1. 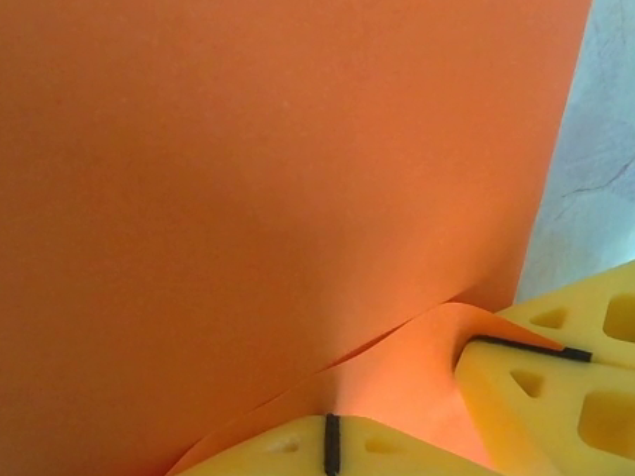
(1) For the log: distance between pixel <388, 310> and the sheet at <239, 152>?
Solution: Approximately 4.1 cm
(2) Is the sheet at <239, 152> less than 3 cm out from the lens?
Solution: No
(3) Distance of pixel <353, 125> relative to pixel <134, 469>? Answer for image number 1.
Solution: Approximately 5.1 cm
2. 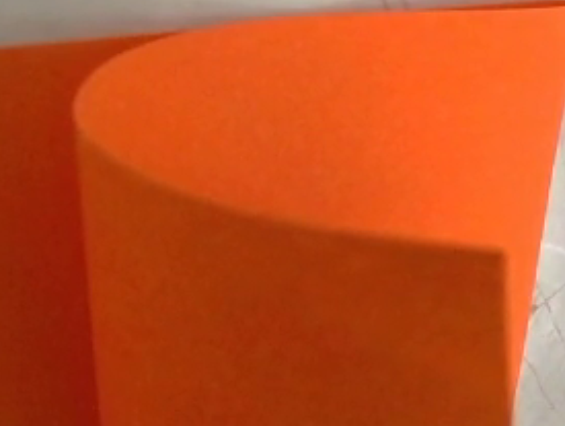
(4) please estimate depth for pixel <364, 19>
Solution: Approximately 6.9 cm
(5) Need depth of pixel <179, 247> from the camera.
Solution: Approximately 6.3 cm
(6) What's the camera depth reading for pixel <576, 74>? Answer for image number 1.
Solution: Approximately 9.2 cm
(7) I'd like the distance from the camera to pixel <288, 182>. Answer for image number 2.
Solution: Approximately 6.8 cm
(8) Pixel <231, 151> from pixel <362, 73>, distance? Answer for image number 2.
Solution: Approximately 1.4 cm
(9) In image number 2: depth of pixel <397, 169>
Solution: Approximately 7.6 cm
